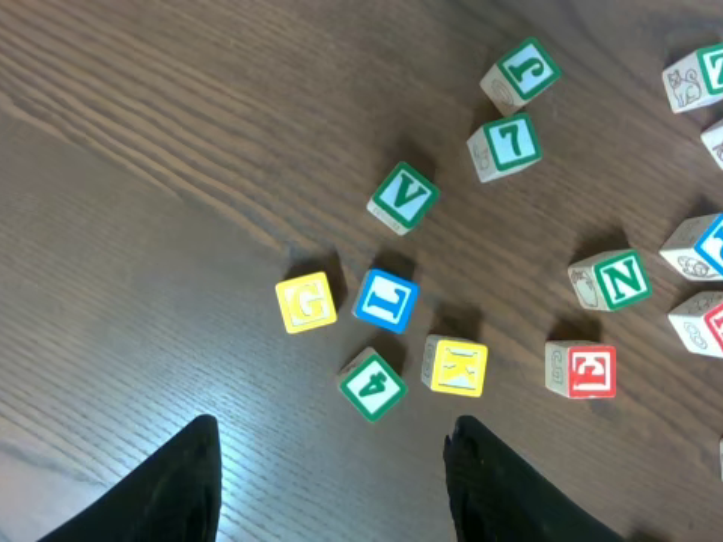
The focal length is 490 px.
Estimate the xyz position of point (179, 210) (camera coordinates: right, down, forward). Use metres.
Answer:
(-0.116, -0.039, 0.306)

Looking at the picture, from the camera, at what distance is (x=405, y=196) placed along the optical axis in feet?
0.948

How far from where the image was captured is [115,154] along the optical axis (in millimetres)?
304

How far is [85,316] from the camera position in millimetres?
298

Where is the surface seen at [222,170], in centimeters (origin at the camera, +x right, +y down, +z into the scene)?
(-9.0, -6.4, 30.9)

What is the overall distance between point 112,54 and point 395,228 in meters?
0.215

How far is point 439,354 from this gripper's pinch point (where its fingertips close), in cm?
20.0

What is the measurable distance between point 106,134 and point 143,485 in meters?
0.298

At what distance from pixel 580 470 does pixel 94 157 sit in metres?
0.373

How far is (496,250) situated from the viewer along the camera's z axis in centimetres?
32.4

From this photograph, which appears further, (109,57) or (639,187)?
(639,187)

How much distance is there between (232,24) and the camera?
12.33 inches

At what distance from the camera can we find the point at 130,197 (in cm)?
30.4

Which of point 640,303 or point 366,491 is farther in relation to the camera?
point 640,303

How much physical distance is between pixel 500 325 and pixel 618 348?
0.079m

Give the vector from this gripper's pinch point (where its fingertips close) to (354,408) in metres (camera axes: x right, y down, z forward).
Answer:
(0.002, 0.054, 0.217)

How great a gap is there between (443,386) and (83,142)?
0.271 meters

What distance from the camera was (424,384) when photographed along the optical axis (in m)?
0.317

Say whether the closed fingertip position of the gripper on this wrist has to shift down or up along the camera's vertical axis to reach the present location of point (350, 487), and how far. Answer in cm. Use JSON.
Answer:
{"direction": "down", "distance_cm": 10.4}

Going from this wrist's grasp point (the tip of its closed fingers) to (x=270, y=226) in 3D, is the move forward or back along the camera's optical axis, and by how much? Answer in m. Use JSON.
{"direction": "forward", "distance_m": 0.216}

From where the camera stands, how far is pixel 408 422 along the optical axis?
315 millimetres

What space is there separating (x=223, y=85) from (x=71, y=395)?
22.1 centimetres

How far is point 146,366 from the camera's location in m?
0.301

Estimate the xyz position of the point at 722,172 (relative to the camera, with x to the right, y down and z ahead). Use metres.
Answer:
(0.240, -0.066, 0.340)

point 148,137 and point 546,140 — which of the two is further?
point 546,140
